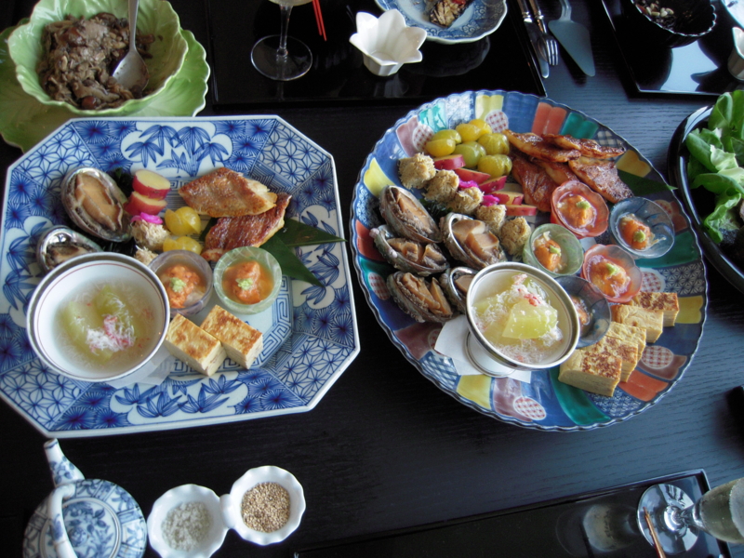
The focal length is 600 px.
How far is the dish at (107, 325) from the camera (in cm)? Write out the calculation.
Opposite edges: (26, 317), (170, 317)
Physical size ≈ 12.4 cm
Size in pixels = 170 - 26 = 144 px
Depth = focal length × physical size / size in pixels = 600 × 12.4 / 144 = 51.7 cm
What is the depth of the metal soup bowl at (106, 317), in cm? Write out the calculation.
Opposite edges: (26, 317), (170, 317)
Physical size ≈ 12.3 cm
Size in pixels = 170 - 26 = 144 px
Depth = focal length × physical size / size in pixels = 600 × 12.3 / 144 = 51.2 cm
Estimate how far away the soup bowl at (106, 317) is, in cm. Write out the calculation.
Opposite edges: (26, 317), (170, 317)
Physical size ≈ 12.3 cm
Size in pixels = 170 - 26 = 144 px
Depth = focal length × physical size / size in pixels = 600 × 12.3 / 144 = 51.2 cm
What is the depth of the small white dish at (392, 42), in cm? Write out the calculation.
Opposite edges: (349, 38), (425, 38)
Physical size ≈ 9.7 cm
Size in pixels = 425 - 349 = 76 px
Depth = focal length × physical size / size in pixels = 600 × 9.7 / 76 = 76.6 cm
